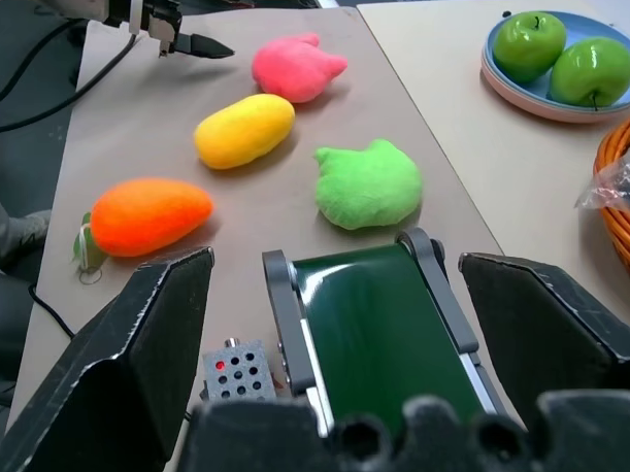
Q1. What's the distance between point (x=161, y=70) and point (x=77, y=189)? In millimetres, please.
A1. 198 mm

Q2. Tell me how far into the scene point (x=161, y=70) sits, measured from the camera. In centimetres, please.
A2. 48.7 cm

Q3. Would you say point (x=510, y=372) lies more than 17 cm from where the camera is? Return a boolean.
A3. false

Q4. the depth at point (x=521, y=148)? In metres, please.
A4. 0.445 m

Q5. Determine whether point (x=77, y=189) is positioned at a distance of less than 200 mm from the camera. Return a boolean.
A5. false

